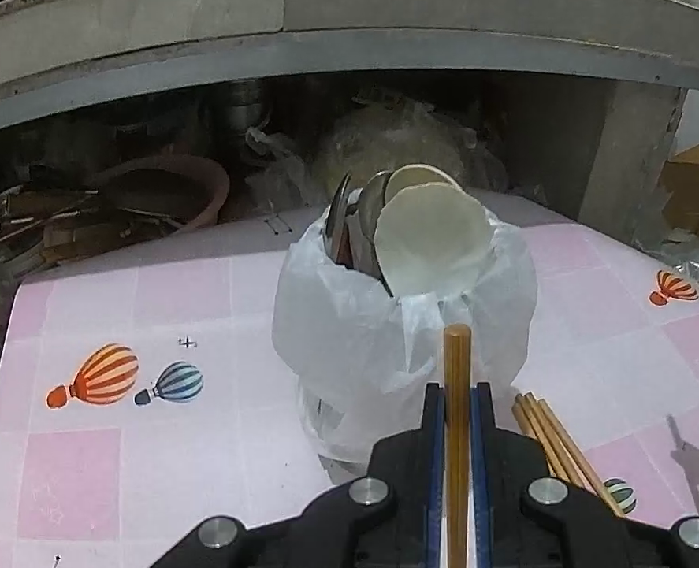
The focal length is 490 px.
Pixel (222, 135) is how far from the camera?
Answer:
81.4 centimeters or so.
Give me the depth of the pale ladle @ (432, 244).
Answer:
It's 26.0 centimeters away.
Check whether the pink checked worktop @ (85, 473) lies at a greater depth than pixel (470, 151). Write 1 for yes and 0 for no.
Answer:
0
